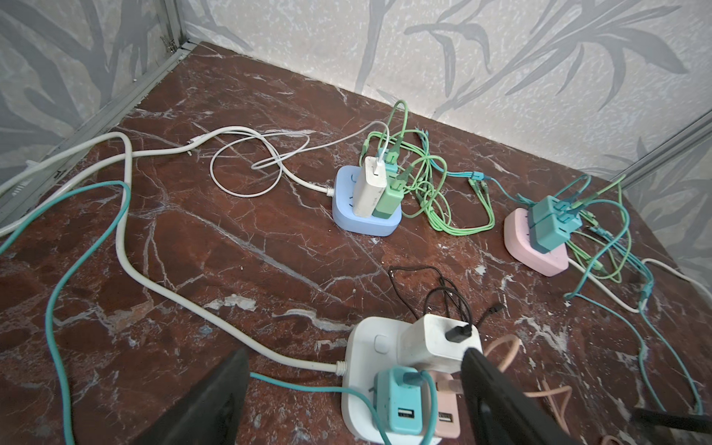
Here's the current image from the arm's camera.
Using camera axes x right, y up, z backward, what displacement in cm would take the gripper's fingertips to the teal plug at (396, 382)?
(3.4, -6.6, -10.0)
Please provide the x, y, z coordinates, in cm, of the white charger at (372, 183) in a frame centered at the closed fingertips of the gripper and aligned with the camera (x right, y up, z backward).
(2.1, 9.2, -19.5)
